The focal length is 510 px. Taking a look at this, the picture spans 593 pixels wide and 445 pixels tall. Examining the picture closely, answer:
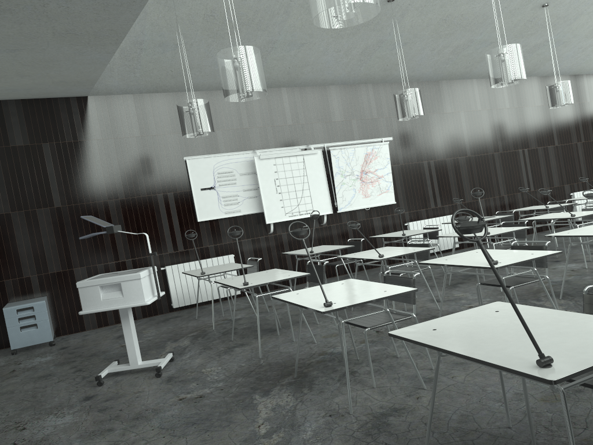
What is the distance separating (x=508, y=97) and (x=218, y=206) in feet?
21.6

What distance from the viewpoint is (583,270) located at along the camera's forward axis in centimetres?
625

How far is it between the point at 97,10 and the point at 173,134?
4908mm

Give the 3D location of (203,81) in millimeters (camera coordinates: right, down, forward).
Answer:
(-1396, -2117, 7711)

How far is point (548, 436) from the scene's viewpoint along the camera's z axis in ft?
8.36

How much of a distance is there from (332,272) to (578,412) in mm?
6044

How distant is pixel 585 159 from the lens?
11370 mm

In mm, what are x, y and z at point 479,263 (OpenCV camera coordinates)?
(1397, 317, 3927)

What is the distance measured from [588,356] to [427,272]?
6.19m

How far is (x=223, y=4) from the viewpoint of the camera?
20.5 ft

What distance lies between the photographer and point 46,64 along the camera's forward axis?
4.41m

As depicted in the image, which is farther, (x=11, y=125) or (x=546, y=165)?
(x=546, y=165)

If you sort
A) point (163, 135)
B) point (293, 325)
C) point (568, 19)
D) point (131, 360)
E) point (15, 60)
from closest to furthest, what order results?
point (15, 60), point (131, 360), point (293, 325), point (163, 135), point (568, 19)

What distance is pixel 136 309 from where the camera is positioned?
7.42 m

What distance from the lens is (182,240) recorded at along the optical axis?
25.3 feet

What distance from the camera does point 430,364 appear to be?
367cm

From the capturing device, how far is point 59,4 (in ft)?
8.87

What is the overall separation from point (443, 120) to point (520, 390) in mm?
7494

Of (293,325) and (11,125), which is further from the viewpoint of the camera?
(11,125)

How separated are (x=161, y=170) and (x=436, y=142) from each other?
16.9ft

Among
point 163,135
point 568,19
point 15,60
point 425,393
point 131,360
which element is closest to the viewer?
point 425,393

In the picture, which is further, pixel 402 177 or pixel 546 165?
pixel 546 165

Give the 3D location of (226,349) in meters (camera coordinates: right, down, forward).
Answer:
(-0.69, 1.25, 5.06)
